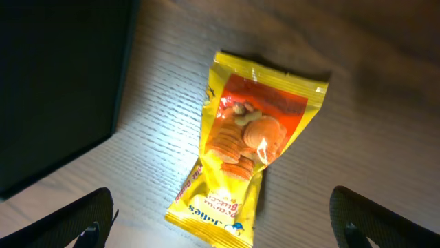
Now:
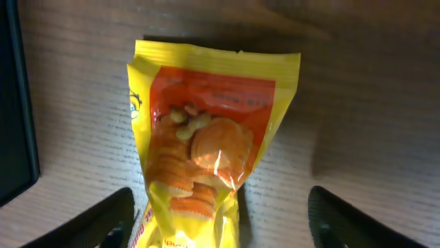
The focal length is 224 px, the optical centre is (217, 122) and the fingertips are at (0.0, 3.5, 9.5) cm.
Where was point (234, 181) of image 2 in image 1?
[267, 159]
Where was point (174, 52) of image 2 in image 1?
[243, 65]
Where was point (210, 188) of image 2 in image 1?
[251, 161]
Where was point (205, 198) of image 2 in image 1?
[246, 166]
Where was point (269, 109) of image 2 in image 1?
[300, 117]
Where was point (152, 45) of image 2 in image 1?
[228, 58]
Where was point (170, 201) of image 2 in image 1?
[221, 164]
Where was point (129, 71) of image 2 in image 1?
[210, 73]
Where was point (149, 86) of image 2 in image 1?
[223, 86]
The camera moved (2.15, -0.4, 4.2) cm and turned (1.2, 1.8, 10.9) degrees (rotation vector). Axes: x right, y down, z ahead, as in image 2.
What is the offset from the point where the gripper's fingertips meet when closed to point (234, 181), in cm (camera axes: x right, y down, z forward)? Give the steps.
Same point in image 1: (267, 159)
Lens distortion: small
Without the rotation = (267, 159) rotated by (-1.2, -1.8, -10.9) degrees = (266, 154)
Parallax in x = 266 − 234 = 32 px
Pixels from centre = 266 − 217 = 49 px
Depth = (focal length × move right − pixels from centre × move ahead) / parallax = (224 × 2.15 − 49 × 4.2) / 32 = (481.6 − 205.8) / 32 = 275.8 / 32 = 8.6 cm
Right of the camera = (x − centre x) × depth / focal length = (234 − 217) × 8.6 / 224 = 0.7 cm
Down from the camera = (y − centre y) × depth / focal length = (181 − 122) × 8.6 / 224 = 2.3 cm
Offset = (right, down, depth) − fingertips = (0.7, 2.3, 8.6) − (0.0, 3.5, 9.5) = (0.7, -1.2, -0.9) cm
Between the fingers? maybe
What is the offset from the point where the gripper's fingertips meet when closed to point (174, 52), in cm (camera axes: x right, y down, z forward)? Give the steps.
Same point in image 1: (243, 65)
Lens distortion: small
Without the rotation = (243, 65) rotated by (-1.2, -1.8, -10.9) degrees = (225, 67)
Parallax in x = 225 − 174 = 51 px
Pixels from centre = 225 − 217 = 8 px
Depth = (focal length × move right − pixels from centre × move ahead) / parallax = (224 × 2.15 − 8 × 4.2) / 51 = (481.6 − 33.6) / 51 = 448 / 51 = 8.8 cm
Right of the camera = (x − centre x) × depth / focal length = (174 − 217) × 8.8 / 224 = -1.7 cm
Down from the camera = (y − centre y) × depth / focal length = (52 − 122) × 8.8 / 224 = -2.8 cm
Offset = (right, down, depth) − fingertips = (-1.7, -2.8, 8.8) − (0.0, 3.5, 9.5) = (-1.7, -6.3, -0.7) cm
Between the fingers? no
